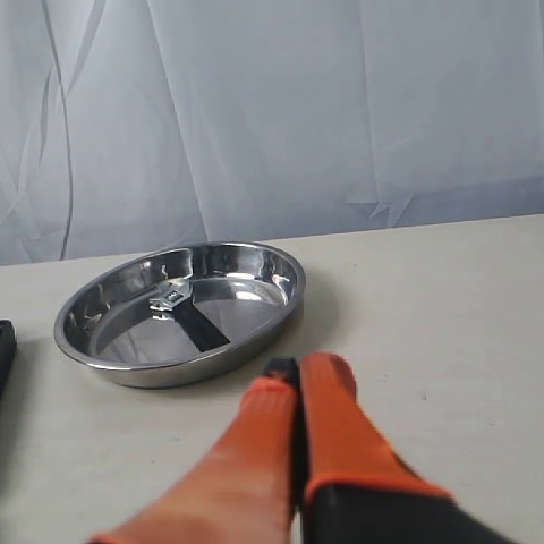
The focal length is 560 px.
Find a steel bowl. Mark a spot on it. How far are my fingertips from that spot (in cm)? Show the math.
Where the fingertips would meet: pixel (299, 395), depth ≈ 12.0 cm
Steel bowl: pixel (116, 325), depth ≈ 56.5 cm
Ahead = object depth - fingertip depth = 56.5 - 12.0 = 44.5 cm
Right of the fingertips ≈ -18.7 cm
Down from the fingertips ≈ 4.8 cm
Distance = √(ahead² + right² + down²) = √(44.5² + (-18.7)² + 4.8²) = 48.5 cm
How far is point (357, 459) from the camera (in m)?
0.078
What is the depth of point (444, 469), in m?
0.358
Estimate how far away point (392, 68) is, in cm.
67.3
